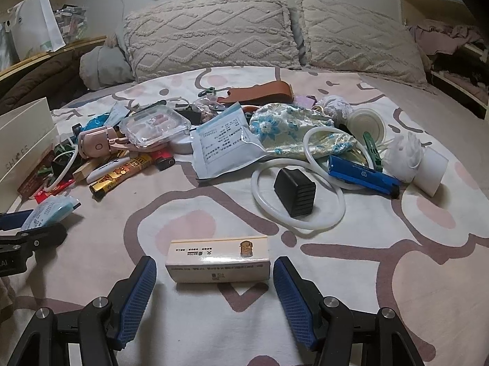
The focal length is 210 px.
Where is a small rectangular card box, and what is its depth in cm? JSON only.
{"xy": [218, 259], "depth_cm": 10.4}
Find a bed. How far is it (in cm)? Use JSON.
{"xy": [369, 278], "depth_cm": 9.6}
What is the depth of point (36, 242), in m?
0.131
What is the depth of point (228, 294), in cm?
10.8
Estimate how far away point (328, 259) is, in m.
0.118
